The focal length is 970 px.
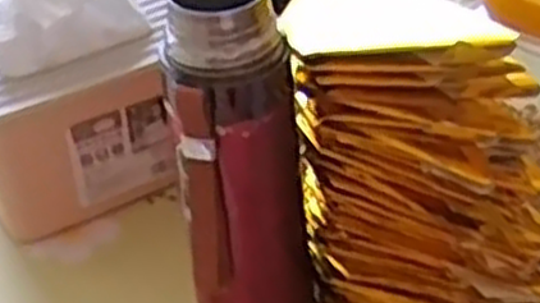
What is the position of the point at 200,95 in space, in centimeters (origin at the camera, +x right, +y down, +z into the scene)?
(-3.1, -2.6, 44.5)

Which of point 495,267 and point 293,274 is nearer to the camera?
point 495,267

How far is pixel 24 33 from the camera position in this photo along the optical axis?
616 millimetres

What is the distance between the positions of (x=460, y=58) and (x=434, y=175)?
2.40 inches

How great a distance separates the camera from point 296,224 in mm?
540

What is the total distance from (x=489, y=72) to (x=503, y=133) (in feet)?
0.095

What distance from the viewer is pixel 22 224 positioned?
24.85 inches

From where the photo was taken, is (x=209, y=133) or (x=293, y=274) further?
(x=293, y=274)

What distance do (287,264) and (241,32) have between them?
6.06 inches

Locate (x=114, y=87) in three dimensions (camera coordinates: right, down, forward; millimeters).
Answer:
(-96, -40, 613)

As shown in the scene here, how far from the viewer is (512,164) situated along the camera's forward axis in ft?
1.469

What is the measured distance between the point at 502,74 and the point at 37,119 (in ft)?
0.952

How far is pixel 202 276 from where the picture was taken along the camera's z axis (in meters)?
0.511

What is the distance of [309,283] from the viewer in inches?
22.12

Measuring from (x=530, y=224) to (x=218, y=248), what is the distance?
15.8cm

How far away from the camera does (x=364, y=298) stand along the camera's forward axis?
53.2 centimetres

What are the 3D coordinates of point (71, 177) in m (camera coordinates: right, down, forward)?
(-0.126, 0.016, 0.630)

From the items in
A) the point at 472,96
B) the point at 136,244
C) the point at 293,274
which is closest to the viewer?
the point at 472,96

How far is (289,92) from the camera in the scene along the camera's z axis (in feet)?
1.579

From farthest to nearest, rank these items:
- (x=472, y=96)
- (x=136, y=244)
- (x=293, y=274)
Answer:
1. (x=136, y=244)
2. (x=293, y=274)
3. (x=472, y=96)

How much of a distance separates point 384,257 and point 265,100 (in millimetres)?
109

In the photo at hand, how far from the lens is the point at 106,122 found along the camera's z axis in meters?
0.622
